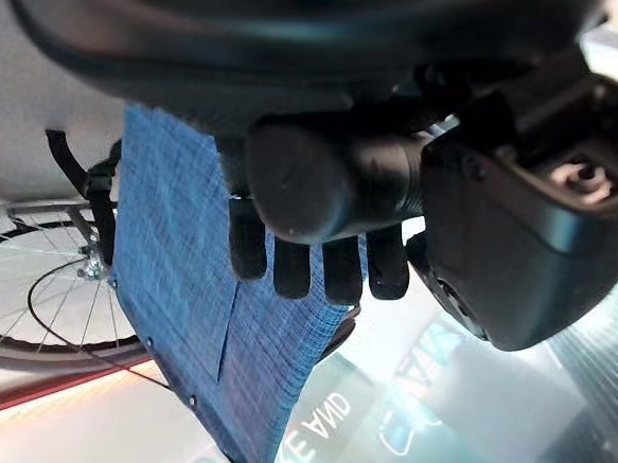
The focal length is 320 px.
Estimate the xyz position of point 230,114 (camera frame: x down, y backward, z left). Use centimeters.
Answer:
(-2.5, -7.0, 1.7)

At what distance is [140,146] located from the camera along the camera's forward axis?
44.0cm

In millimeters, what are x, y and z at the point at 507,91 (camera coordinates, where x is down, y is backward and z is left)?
(-23, -53, -33)

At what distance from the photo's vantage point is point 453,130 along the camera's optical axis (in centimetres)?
6.4

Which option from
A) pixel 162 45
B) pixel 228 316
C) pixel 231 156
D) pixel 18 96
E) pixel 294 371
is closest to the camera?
pixel 162 45

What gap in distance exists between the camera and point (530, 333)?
63mm

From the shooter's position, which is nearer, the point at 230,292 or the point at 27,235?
the point at 230,292

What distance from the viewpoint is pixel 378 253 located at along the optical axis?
0.129 meters

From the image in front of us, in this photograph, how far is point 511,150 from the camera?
5.2 centimetres

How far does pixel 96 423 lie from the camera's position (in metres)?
1.073

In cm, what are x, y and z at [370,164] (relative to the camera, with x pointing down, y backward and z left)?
(-1.6, -7.7, -1.5)

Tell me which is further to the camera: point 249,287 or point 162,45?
point 249,287

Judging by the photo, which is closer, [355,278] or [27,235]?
[355,278]

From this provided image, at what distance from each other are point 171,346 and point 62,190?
0.583 m

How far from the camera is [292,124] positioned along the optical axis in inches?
2.98

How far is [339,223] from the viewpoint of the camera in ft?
0.247

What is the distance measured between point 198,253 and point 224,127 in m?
0.315

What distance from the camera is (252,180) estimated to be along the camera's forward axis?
0.283 feet

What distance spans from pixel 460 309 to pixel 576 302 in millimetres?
29

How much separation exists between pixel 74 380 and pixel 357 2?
1469 millimetres

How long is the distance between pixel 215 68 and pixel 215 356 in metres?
0.377

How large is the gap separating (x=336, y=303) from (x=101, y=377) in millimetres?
1441

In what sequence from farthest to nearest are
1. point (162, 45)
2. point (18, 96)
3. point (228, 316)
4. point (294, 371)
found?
point (18, 96) > point (228, 316) > point (294, 371) > point (162, 45)
